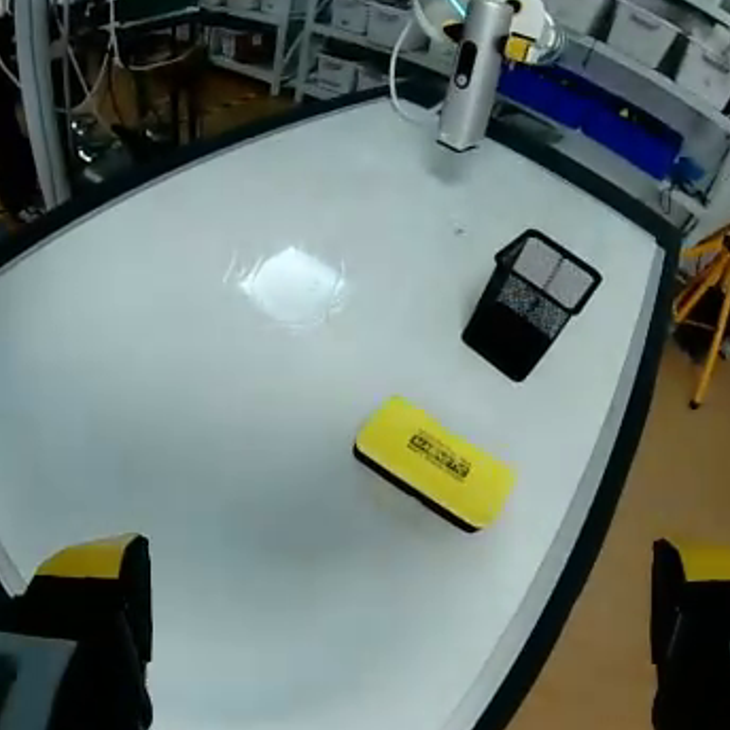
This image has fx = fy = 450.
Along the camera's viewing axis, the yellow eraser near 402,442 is 30 centimeters out.
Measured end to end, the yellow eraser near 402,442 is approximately 11 centimeters.
